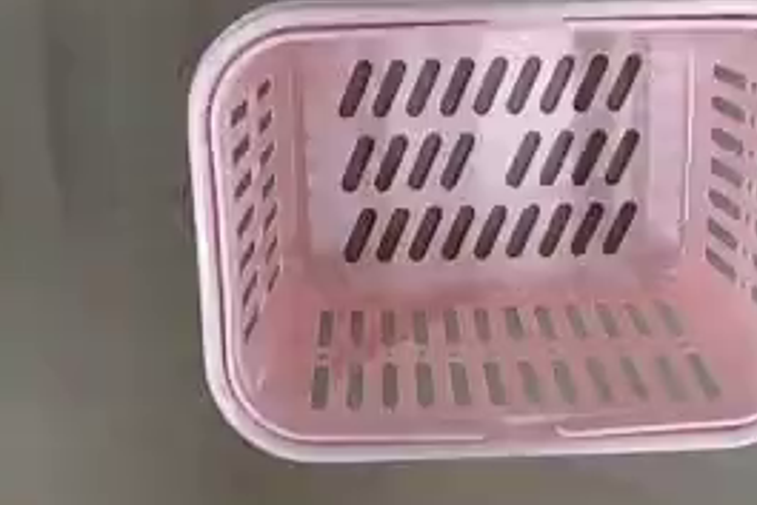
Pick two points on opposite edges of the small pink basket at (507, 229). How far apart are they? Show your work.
Actual span: about 19.4 cm
Edges: (519, 2), (532, 453)
Span in the image = sqrt((532 - 519)^2 + (453 - 2)^2) = 451 px
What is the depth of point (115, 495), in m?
0.657
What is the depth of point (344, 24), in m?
0.444
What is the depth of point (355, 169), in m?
0.612
